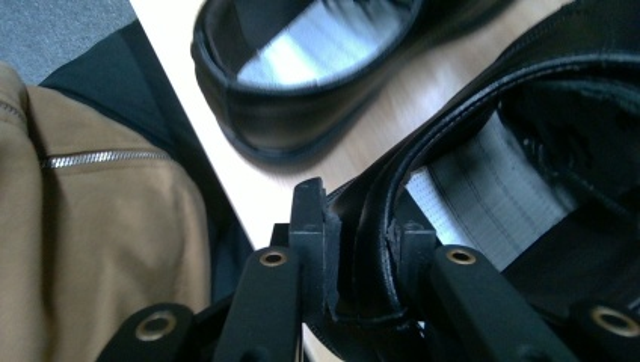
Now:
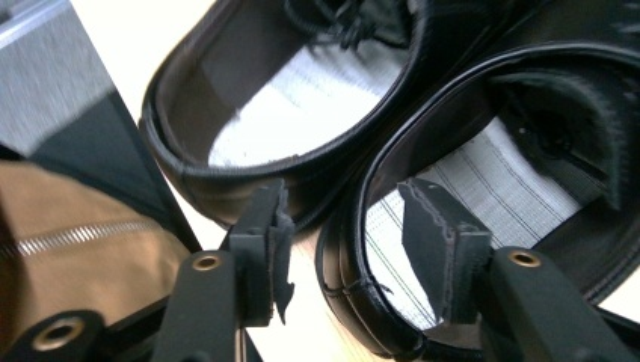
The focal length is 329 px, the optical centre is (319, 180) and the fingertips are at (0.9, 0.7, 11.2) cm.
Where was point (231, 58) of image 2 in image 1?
[258, 2]
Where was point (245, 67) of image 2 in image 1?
[268, 11]
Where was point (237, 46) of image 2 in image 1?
out of view
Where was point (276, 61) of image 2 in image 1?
[295, 9]
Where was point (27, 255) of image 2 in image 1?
[60, 169]
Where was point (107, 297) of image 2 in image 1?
[131, 211]
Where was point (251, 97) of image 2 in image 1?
[270, 39]
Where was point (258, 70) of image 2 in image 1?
[279, 15]
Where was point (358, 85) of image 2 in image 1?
[364, 38]
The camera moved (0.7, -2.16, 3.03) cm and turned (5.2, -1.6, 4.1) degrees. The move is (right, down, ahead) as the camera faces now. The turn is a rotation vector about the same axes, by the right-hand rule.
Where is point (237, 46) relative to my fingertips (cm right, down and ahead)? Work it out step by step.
Same point in image 1: out of view, so can't triangulate
Depth by eye ≈ 15.5 cm
Right of the camera = (x - centre x) · depth / focal length = (237 - 319) · 15.5 / 329 = -3.9 cm
Down from the camera = (y - centre y) · depth / focal length = (46 - 180) · 15.5 / 329 = -6.3 cm
Offset = (right, down, depth) - fingertips = (-3.9, -6.3, 15.5) - (0.9, 0.7, 11.2) = (-4.8, -7.0, 4.3) cm
Between the fingers? no
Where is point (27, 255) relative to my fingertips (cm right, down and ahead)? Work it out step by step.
Same point in image 1: (60, 169)
Lens distortion: small
Corrected for the turn = (60, 169) rotated by (-5.2, 1.6, -4.1) degrees = (75, 217)
Shift in x = 75 - 27 = 48 px
Pixels from centre = 75 - 319 = -244 px
Depth = (focal length · move right - pixels from centre · move ahead) / shift = (329 · 0.7 - (-244) · 3.03) / 48 = (230.3 - (-739.32)) / 48 = 969.62 / 48 = 20.2 cm
Right of the camera ≈ -18.1 cm
Down from the camera ≈ 4.7 cm
Offset = (right, down, depth) - fingertips = (-18.1, 4.7, 20.2) - (0.9, 0.7, 11.2) = (-19.0, 4.0, 9.0) cm
Between the fingers? no
